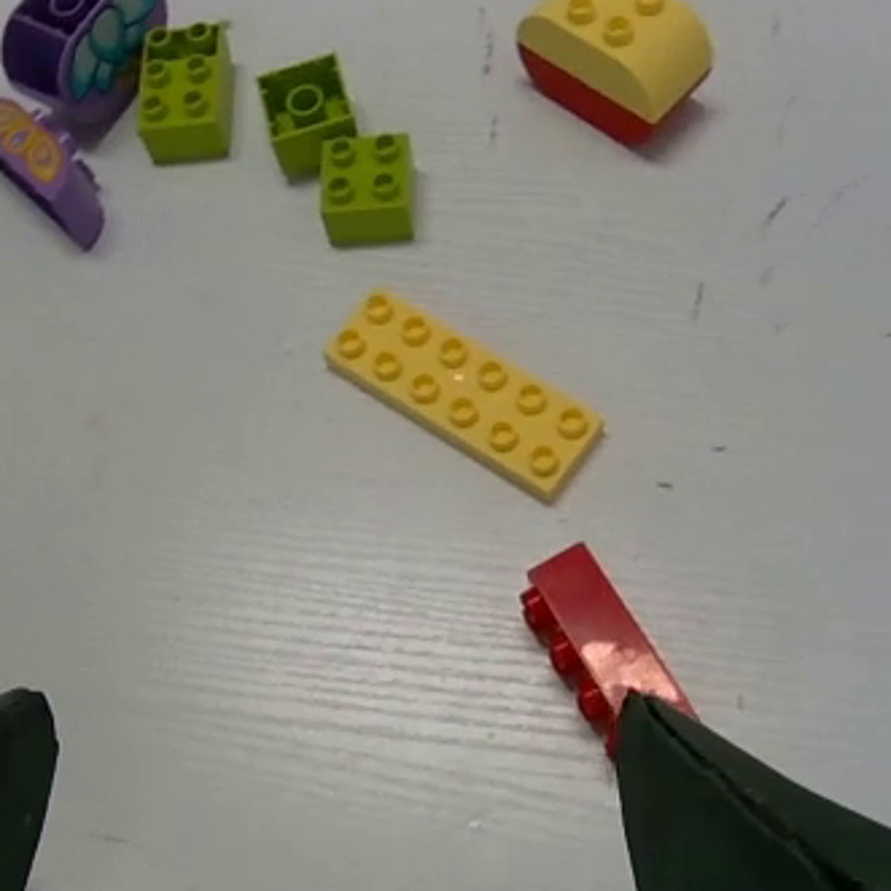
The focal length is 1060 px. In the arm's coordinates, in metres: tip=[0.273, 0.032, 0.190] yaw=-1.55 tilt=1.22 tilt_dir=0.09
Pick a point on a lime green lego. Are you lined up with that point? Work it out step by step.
Lime green lego: at (189, 65)
Spot straight below the gripper: (460, 848)
Gap right in the image ≈ -0.095 m
Gap up in the image ≈ 0.288 m
Image right, in the arm's axes = (cos(yaw), sin(yaw)) = (cos(-1.55), sin(-1.55)) = (0.021, -1.000)
Image up, in the arm's axes = (-sin(yaw), cos(yaw)) = (1.000, 0.021)
Move = gap right · image right + gap up · image up = -0.095 · (0.021, -1.000) + 0.288 · (1.000, 0.021) = (0.286, 0.101) m
Goal = tip + move = (0.273, 0.032) + (0.286, 0.101) = (0.559, 0.133) m
Length of the move = √(0.286² + 0.101²) = 0.303 m
Lined up (within 0.02 m)? 0.303 ≥ 0.02, so no
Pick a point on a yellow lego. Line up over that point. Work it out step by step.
Yellow lego: at (493, 410)
Spot straight below the gripper: (460, 848)
Gap right in the image ≈ 0.015 m
Gap up in the image ≈ 0.140 m
Image right, in the arm's axes = (cos(yaw), sin(yaw)) = (cos(-1.55), sin(-1.55)) = (0.021, -1.000)
Image up, in the arm's axes = (-sin(yaw), cos(yaw)) = (1.000, 0.021)
Move = gap right · image right + gap up · image up = 0.015 · (0.021, -1.000) + 0.140 · (1.000, 0.021) = (0.140, -0.012) m
Goal = tip + move = (0.273, 0.032) + (0.140, -0.012) = (0.413, 0.020) m
Length of the move = √(0.140² + (-0.012)²) = 0.141 m
Already lined up (within 0.02 m)? 0.141 ≥ 0.02, so no
